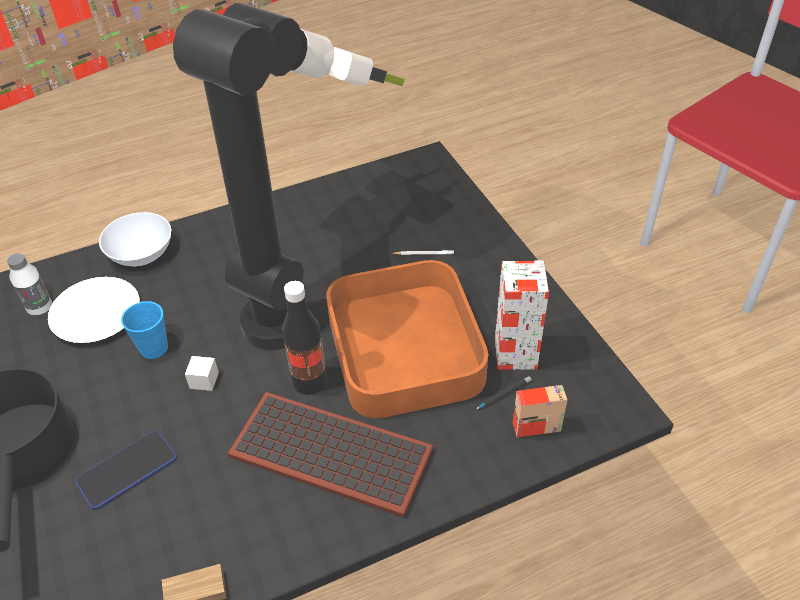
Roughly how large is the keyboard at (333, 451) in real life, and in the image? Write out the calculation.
Physical size ~ 29.9 cm
Endpoints: (247, 422), (419, 481)
Size in pixels = sqrt((419 - 247)**2 + (481 - 422)**2) = 182 px
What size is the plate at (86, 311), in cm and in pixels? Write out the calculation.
Physical size ~ 16.1 cm
Endpoints: (49, 324), (137, 295)
Size in pixels = sqrt((137 - 49)**2 + (324 - 295)**2) = 93 px
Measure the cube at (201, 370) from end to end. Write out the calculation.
Physical size ~ 5.4 cm
Endpoints: (200, 389), (203, 357)
Size in pixels = sqrt((203 - 200)**2 + (389 - 357)**2) = 32 px
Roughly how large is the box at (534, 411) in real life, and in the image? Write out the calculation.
Physical size ~ 8.1 cm
Endpoints: (514, 414), (565, 407)
Size in pixels = sqrt((565 - 514)**2 + (414 - 407)**2) = 51 px
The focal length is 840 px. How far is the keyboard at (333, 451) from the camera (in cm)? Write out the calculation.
Depth = focal length * physical size / size in pixels = 840 * 29.9 / 182 = 138.0 cm
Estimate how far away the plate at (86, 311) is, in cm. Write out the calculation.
Depth = focal length * physical size / size in pixels = 840 * 16.1 / 93 = 145.4 cm
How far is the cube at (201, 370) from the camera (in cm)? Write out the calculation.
Depth = focal length * physical size / size in pixels = 840 * 5.4 / 32 = 141.8 cm
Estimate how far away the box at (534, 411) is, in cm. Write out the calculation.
Depth = focal length * physical size / size in pixels = 840 * 8.1 / 51 = 133.4 cm
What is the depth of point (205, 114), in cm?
323.1
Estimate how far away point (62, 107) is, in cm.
328.7
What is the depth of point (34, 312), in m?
1.554
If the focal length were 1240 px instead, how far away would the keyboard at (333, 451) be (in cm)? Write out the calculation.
Depth = focal length * physical size / size in pixels = 1240 * 29.9 / 182 = 203.7 cm
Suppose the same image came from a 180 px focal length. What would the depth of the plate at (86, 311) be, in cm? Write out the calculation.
Depth = focal length * physical size / size in pixels = 180 * 16.1 / 93 = 31.2 cm
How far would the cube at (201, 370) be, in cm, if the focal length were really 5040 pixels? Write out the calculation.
Depth = focal length * physical size / size in pixels = 5040 * 5.4 / 32 = 850.5 cm
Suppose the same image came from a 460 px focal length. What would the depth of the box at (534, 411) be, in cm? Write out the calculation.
Depth = focal length * physical size / size in pixels = 460 * 8.1 / 51 = 73.1 cm
